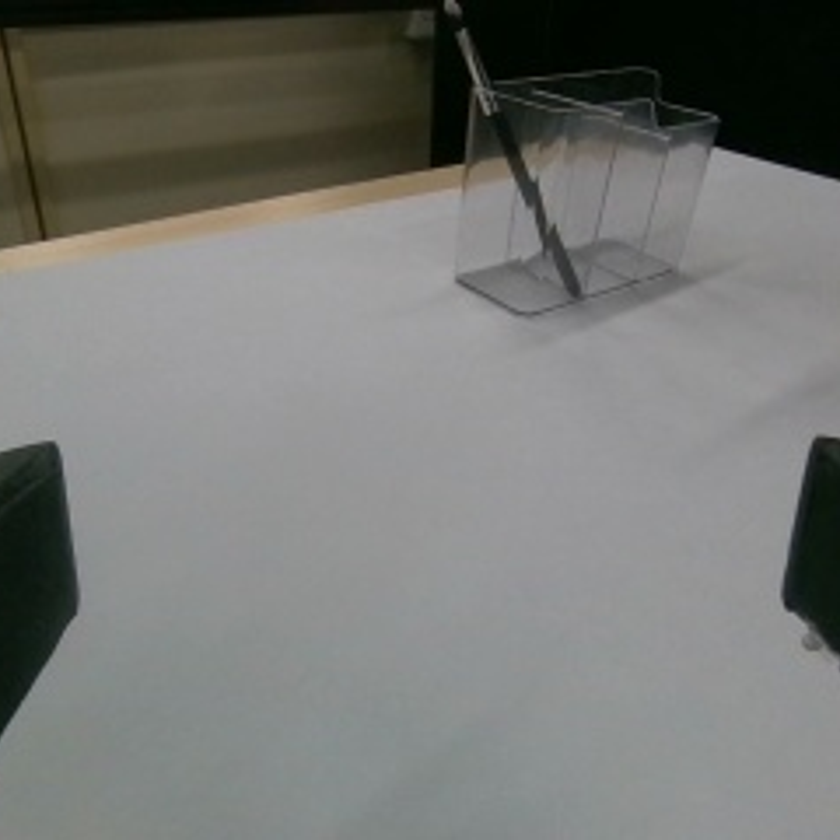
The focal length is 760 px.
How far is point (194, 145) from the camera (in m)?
1.540
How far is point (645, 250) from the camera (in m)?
0.409
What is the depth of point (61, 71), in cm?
134.0
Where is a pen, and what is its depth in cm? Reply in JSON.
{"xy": [491, 110], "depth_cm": 35.2}
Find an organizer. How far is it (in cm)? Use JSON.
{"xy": [614, 148], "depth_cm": 35.4}
